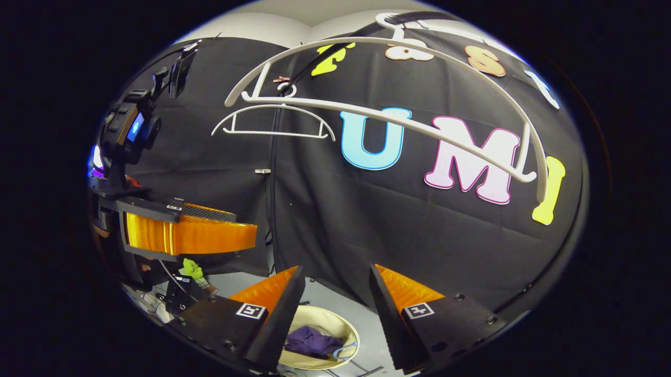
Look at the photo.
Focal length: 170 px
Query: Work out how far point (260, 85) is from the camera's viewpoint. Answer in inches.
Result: It's 5.2 inches away.
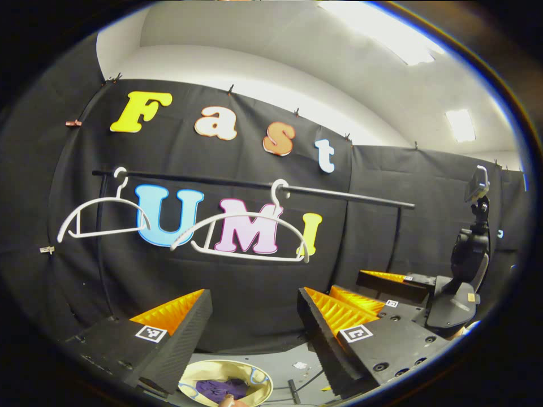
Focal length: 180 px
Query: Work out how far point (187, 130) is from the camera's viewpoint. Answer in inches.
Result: It's 30.4 inches away.
